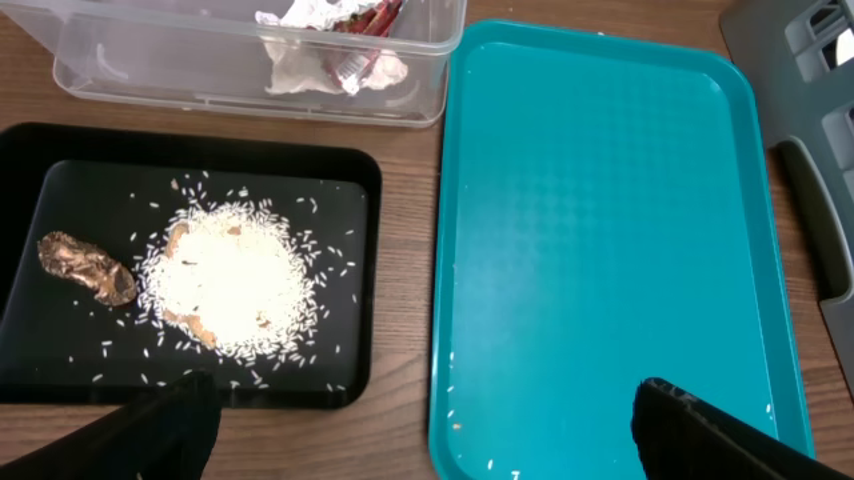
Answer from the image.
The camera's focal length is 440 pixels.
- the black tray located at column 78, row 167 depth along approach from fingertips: 0.251 metres
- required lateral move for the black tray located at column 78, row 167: left
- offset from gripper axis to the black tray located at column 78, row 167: 0.271 metres left, 0.022 metres down
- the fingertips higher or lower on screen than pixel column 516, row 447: higher
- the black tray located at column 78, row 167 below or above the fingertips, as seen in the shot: above
